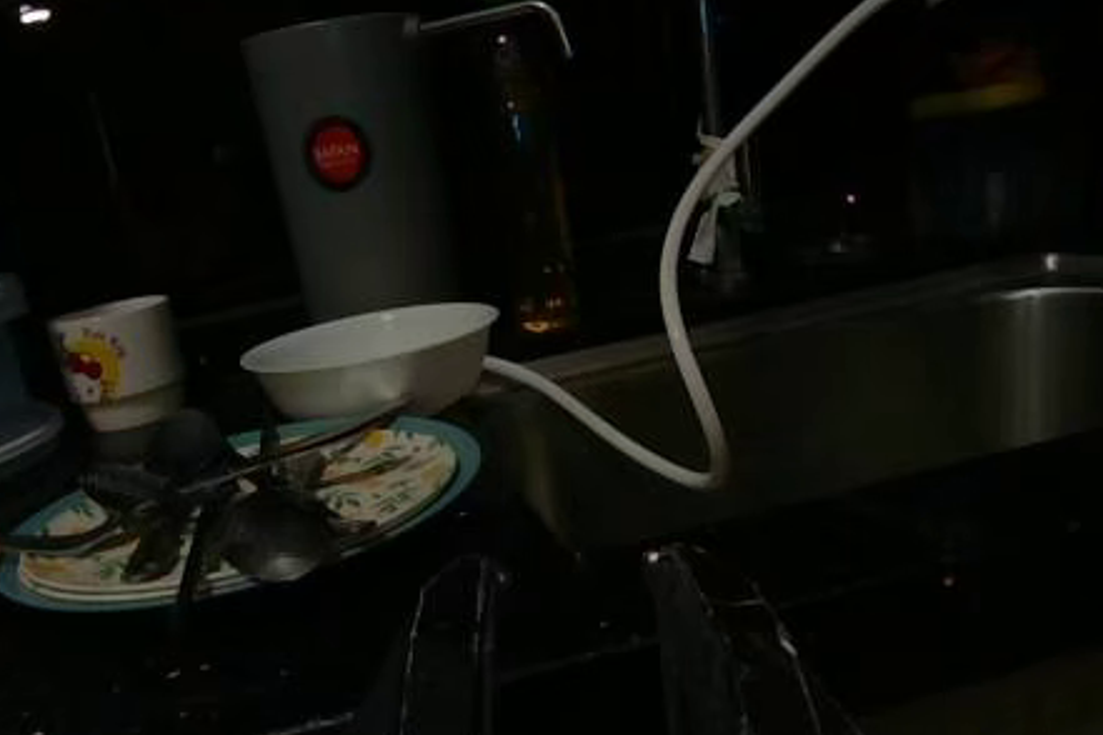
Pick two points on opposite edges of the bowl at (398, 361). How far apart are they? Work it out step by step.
Real size ≈ 13.1 cm
Endpoints: (255, 376), (484, 353)
Size in pixels = √((484 - 255)² + (376 - 353)²) = 230 px
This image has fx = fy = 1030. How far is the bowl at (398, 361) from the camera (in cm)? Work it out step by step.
Depth = focal length × real size / size in pixels = 1030 × 13.1 / 230 = 58.7 cm
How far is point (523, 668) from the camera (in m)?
0.315
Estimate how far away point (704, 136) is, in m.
0.814
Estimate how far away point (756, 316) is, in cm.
80.9
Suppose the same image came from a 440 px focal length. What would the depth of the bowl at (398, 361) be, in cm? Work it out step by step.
Depth = focal length × real size / size in pixels = 440 × 13.1 / 230 = 25.1 cm
